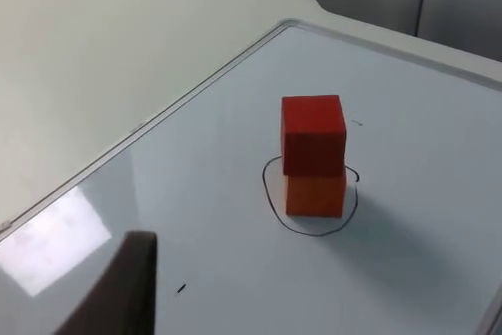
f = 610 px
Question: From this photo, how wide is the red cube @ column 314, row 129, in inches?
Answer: 2.0 inches

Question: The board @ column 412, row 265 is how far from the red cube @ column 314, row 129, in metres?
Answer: 0.137 metres

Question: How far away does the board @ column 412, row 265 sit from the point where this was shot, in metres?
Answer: 0.497 metres

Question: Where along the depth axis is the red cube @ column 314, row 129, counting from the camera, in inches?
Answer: 19.2 inches

